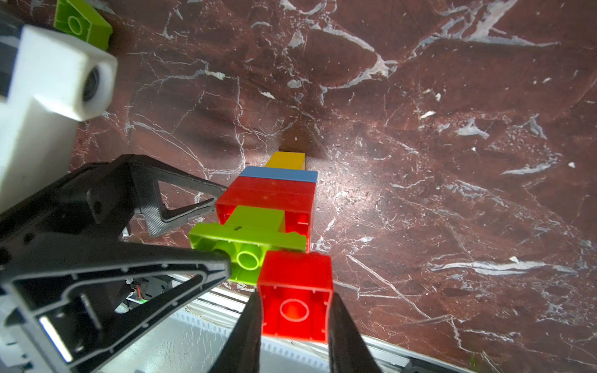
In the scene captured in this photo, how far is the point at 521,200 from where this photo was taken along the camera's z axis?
7.71 inches

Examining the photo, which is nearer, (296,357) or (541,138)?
(541,138)

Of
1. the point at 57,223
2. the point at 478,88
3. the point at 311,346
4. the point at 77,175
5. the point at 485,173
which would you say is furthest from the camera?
the point at 311,346

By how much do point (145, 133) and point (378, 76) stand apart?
0.850 ft

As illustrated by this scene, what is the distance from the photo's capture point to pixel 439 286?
0.26m

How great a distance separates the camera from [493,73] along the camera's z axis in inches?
6.30

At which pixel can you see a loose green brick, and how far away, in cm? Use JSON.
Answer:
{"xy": [80, 24], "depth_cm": 18.8}

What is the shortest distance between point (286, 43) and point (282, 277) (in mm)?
174

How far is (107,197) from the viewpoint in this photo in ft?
0.45

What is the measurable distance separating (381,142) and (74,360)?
0.23m

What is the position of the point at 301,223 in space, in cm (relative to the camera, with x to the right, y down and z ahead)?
(0.5, 2.4, 13.5)

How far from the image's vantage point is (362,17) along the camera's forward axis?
162 millimetres

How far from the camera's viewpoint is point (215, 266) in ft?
0.37

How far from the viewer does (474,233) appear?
0.719 ft

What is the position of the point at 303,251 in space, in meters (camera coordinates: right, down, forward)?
(0.005, 0.032, 0.103)

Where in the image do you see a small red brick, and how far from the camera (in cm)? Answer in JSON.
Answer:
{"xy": [295, 297], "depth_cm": 9.3}

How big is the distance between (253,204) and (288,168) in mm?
59

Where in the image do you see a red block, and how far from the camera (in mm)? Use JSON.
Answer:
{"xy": [270, 200], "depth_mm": 140}

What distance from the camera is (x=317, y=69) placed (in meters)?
0.18

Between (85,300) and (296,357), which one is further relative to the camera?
(296,357)
